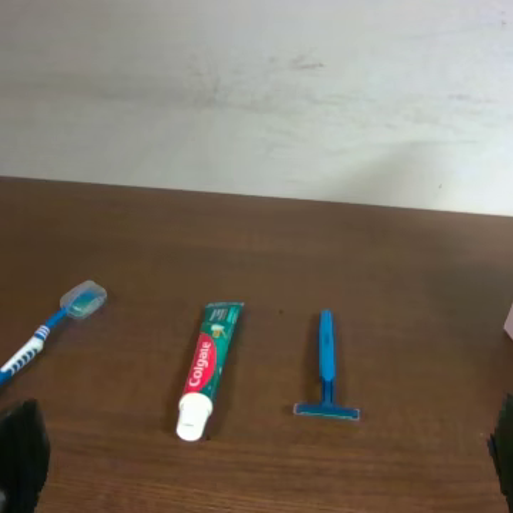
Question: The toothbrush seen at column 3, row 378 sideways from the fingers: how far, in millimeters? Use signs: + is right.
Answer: -186

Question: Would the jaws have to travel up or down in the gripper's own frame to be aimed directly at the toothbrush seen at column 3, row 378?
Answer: down

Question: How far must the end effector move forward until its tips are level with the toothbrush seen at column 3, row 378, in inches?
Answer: 6.9

